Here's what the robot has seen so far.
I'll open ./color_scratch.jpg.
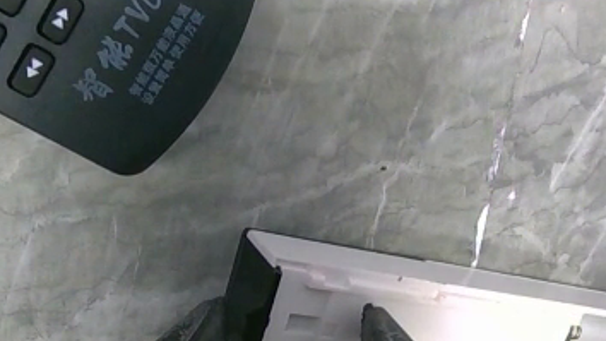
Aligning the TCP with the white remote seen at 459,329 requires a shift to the right.
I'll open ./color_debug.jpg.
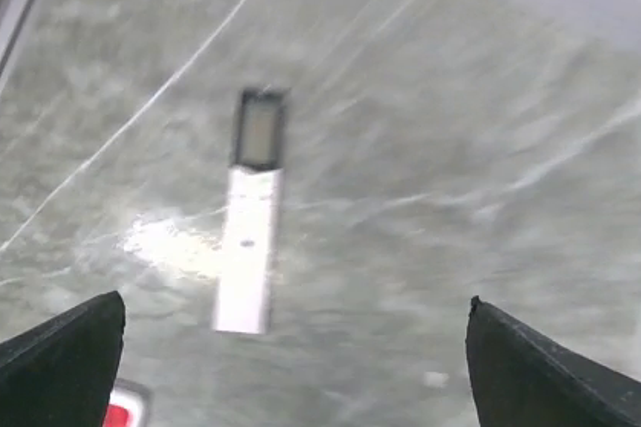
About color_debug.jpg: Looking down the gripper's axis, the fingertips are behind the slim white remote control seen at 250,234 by 15.4 cm.
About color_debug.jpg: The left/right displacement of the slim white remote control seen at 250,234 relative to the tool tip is 3.7 cm to the left.
